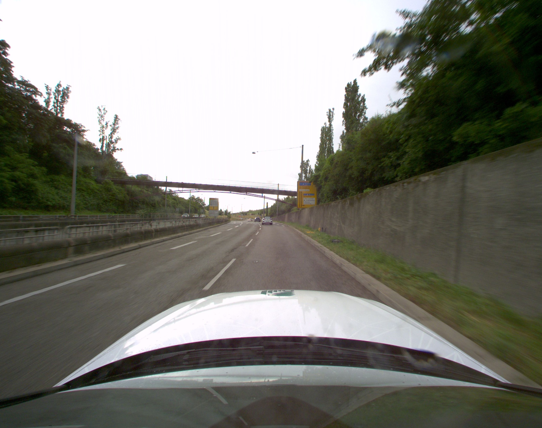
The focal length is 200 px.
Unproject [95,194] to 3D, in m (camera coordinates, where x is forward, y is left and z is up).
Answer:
(32.98, 29.12, 2.92)

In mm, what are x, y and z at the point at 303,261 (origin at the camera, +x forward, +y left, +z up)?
(6660, -947, -1590)

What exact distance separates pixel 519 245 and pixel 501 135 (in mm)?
3768

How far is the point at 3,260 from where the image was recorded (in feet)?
16.4

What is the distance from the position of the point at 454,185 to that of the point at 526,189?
1239 millimetres

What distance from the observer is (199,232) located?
19.0 meters

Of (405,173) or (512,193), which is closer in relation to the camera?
(512,193)

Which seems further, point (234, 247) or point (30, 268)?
point (234, 247)

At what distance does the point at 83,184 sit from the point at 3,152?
31.0 feet

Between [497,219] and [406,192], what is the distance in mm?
2490

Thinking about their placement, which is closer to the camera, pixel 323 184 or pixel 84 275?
pixel 84 275

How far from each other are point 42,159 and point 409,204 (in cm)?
4808

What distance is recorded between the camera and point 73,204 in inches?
1017

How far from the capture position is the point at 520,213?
2.89m

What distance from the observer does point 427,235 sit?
4623 millimetres

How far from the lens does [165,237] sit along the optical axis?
12858 mm

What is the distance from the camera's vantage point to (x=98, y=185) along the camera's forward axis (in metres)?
35.4

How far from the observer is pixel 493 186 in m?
3.32

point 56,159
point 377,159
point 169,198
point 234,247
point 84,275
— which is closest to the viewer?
point 84,275

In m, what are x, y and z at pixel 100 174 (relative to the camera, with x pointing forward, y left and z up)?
(44.24, 37.96, 8.28)

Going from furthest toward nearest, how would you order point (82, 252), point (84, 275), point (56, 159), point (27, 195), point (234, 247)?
point (56, 159) → point (27, 195) → point (234, 247) → point (82, 252) → point (84, 275)

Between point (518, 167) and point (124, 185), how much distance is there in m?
50.4

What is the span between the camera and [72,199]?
28.7 meters
